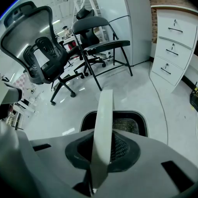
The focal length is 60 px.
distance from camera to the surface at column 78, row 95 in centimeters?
72.0
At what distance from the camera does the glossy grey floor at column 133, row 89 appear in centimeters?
53.3
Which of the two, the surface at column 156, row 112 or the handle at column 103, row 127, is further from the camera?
surface at column 156, row 112
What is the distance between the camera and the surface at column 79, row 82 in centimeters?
91.2
